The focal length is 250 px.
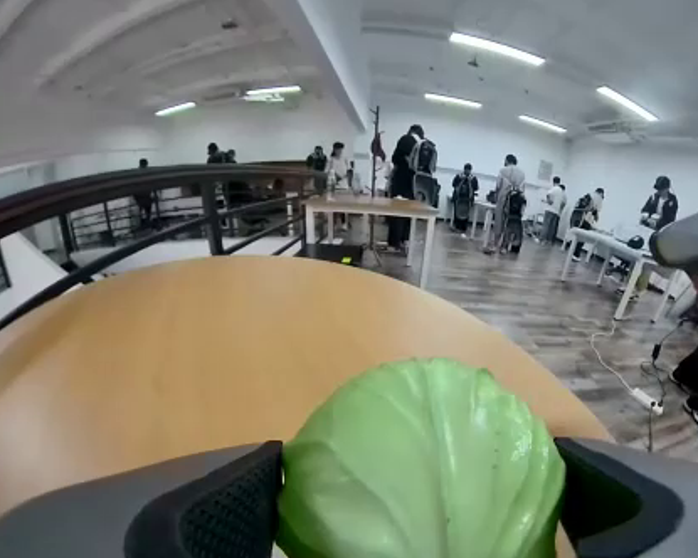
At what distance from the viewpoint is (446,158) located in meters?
5.557

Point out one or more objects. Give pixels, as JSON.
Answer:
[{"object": "round green cabbage", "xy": [423, 516]}]

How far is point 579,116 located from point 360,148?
510.2 cm

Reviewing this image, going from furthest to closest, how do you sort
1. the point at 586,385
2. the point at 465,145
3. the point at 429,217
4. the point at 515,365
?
1. the point at 465,145
2. the point at 429,217
3. the point at 586,385
4. the point at 515,365

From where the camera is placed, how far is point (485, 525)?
0.191ft

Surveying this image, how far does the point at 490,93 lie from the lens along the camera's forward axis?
14.273 ft

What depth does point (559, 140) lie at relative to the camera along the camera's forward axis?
185.59 inches

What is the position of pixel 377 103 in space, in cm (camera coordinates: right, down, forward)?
(44.7, -405.5, 541.3)

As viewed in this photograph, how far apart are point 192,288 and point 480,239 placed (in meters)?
5.219

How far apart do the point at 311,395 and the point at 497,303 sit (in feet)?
7.513

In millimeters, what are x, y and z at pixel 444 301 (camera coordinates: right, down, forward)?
(146, 33, 369)

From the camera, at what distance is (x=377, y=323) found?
1.036ft

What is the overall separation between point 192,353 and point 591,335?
8.184 feet

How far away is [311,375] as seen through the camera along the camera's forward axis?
9.12 inches

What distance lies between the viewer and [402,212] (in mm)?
1810

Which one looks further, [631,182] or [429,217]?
[631,182]

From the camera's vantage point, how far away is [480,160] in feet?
17.708

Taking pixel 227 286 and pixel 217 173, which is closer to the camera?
pixel 227 286
